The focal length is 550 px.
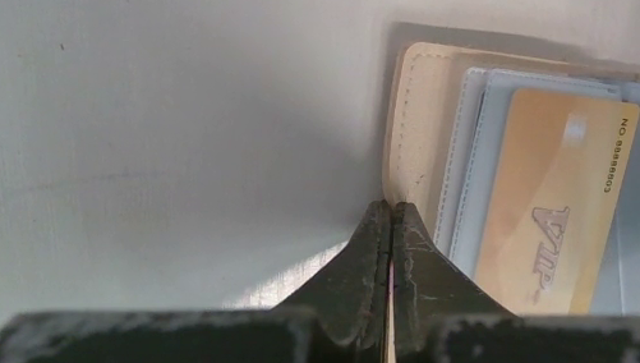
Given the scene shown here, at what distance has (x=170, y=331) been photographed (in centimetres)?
3.5

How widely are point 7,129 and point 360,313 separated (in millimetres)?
79

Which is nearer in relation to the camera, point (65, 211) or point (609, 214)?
point (65, 211)

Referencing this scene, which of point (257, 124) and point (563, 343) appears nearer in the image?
point (563, 343)

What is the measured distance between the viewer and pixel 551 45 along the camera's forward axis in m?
0.161

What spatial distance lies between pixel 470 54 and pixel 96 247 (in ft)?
0.342

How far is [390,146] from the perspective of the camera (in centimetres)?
14.7

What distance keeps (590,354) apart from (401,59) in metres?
0.119

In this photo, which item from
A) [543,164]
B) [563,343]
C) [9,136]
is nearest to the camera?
[563,343]

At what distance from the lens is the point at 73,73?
0.374ft

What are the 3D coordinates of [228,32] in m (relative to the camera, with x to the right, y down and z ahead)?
(-0.020, -0.033, 0.123)

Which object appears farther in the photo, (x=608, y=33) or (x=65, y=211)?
(x=608, y=33)

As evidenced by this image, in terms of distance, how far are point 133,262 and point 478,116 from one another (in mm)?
93

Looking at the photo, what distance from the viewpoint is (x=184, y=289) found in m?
0.137

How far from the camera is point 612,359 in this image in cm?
3.0

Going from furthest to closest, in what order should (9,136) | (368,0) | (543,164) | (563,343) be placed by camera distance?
(543,164), (368,0), (9,136), (563,343)

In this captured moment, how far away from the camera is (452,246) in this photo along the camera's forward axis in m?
0.155

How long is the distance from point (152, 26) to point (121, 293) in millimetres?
59

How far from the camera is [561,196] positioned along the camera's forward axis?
16.2 cm

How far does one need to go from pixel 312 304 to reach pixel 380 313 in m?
0.011

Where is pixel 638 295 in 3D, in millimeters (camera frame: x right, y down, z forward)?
(124, 45, 200)

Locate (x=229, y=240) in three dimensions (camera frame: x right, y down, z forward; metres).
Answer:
(-0.021, 0.014, 0.137)

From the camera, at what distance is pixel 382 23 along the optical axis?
137mm
